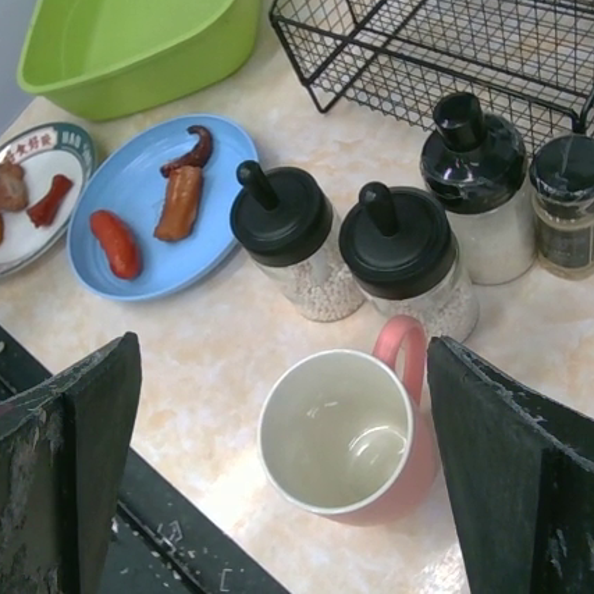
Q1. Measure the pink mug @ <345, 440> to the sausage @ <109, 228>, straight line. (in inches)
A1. About 11.8 in, straight-line.

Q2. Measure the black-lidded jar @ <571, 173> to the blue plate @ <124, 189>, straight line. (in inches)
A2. About 16.7 in, straight-line.

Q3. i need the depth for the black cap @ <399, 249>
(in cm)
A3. It's roughly 32.3 cm from the lens.

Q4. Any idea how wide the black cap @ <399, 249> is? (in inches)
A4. Looks like 2.6 in.

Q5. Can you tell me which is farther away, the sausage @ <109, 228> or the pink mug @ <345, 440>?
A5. That would be the sausage.

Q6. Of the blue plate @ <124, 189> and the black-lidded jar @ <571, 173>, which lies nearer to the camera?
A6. That's the black-lidded jar.

